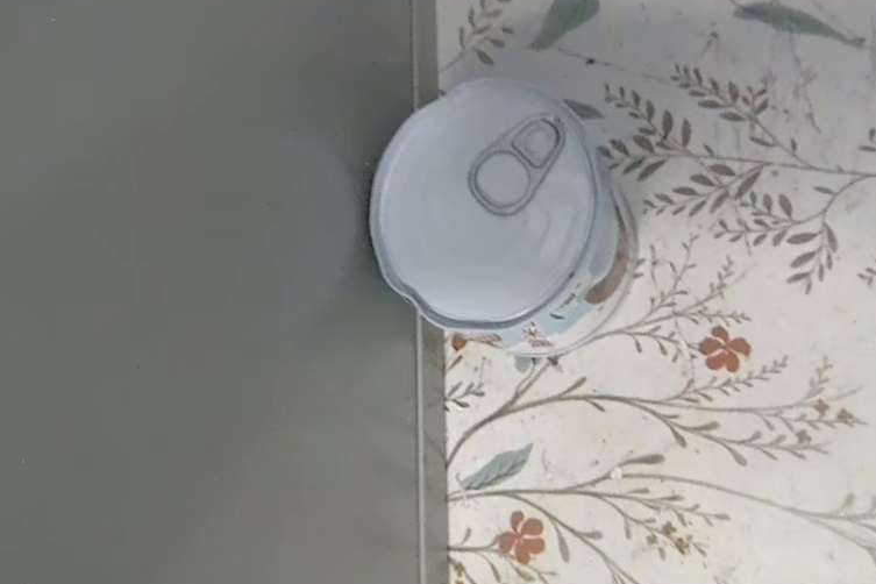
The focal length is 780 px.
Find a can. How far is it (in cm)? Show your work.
Location: (500, 216)
Edges: (394, 288), (604, 166)
Apparent span = √((604 - 394)² + (288 - 166)²) = 243 px
Physical span ≈ 7.3 cm
Distance from the camera = focal length × physical span / apparent span = 780 × 7.3 / 243 = 23.4 cm
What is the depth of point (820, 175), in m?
0.260
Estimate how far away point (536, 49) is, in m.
0.315
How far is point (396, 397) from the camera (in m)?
0.265
